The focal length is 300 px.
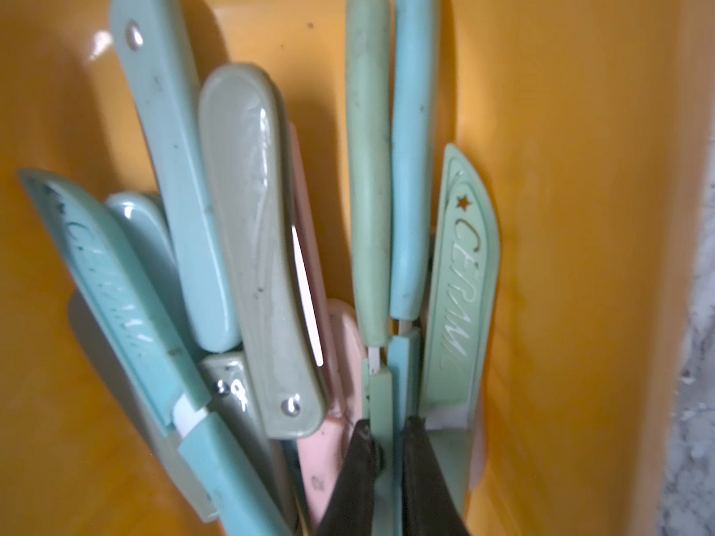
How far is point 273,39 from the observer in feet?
0.299

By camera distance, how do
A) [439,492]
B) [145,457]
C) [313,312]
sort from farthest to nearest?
[145,457], [313,312], [439,492]

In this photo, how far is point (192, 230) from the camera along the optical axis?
8.9 centimetres

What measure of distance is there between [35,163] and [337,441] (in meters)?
0.121

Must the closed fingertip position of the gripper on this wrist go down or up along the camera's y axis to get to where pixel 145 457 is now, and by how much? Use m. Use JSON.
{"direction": "down", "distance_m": 0.018}

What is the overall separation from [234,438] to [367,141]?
91mm

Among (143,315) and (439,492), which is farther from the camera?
(143,315)

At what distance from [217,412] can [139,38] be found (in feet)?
0.323

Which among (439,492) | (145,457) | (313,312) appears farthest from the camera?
(145,457)

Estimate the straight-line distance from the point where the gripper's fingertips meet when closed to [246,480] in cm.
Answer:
4.4

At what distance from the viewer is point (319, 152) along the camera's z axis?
98mm

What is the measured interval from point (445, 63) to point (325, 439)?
0.378ft

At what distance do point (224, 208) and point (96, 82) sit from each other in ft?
0.196

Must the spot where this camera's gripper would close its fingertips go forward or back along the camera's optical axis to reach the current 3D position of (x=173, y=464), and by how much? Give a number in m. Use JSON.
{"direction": "forward", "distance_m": 0.018}

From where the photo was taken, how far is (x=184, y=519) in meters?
0.135

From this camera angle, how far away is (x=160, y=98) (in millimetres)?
84

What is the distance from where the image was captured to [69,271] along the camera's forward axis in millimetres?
102

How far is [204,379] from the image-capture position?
0.094 meters

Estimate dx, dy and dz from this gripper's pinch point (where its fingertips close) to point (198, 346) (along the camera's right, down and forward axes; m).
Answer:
(-0.058, -0.027, 0.004)

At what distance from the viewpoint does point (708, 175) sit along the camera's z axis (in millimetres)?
96

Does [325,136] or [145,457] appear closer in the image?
[325,136]

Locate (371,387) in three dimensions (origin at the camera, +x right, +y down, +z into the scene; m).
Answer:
(0.004, 0.031, 0.084)

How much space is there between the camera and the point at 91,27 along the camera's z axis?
0.091 m

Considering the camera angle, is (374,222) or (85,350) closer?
(374,222)

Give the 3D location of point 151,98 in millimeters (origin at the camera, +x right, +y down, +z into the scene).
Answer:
(-55, -43, 85)

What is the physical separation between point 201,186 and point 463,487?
0.119m

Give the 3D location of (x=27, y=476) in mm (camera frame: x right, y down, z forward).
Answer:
(-93, 55, 94)
